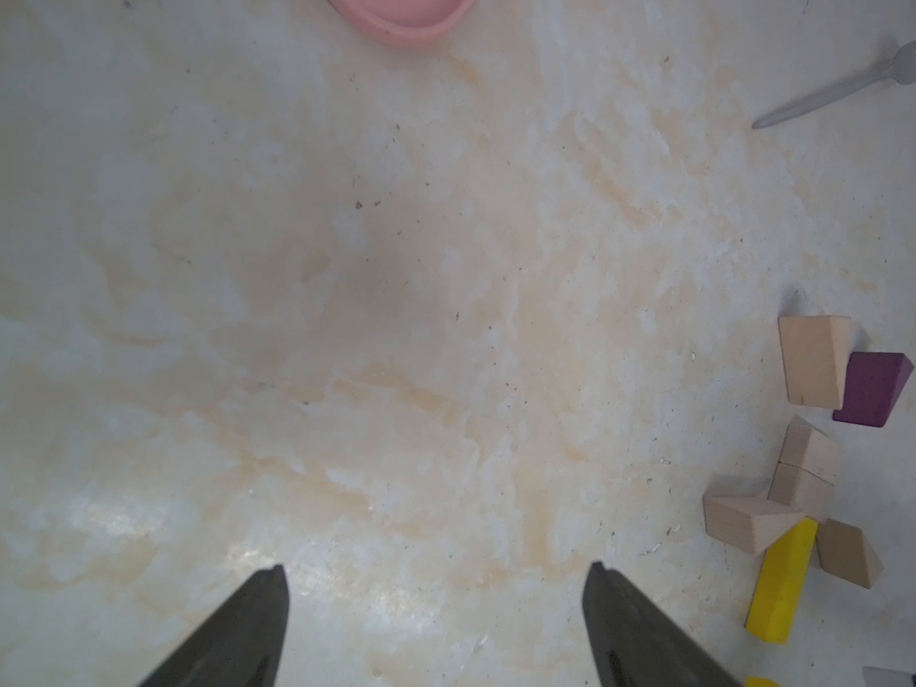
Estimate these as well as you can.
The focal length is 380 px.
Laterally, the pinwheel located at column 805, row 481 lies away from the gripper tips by 27.6 centimetres to the right.
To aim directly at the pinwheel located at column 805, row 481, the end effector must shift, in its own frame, down.
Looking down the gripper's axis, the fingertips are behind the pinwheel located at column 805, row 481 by 14.3 centimetres.
